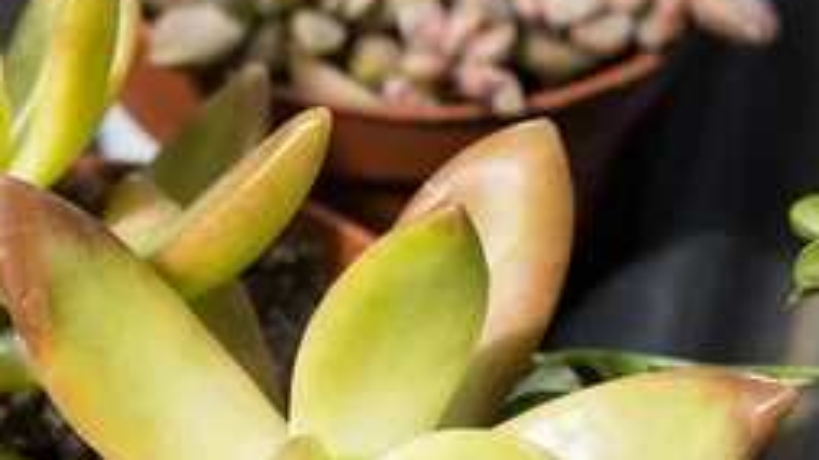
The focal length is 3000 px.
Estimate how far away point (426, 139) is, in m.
0.442
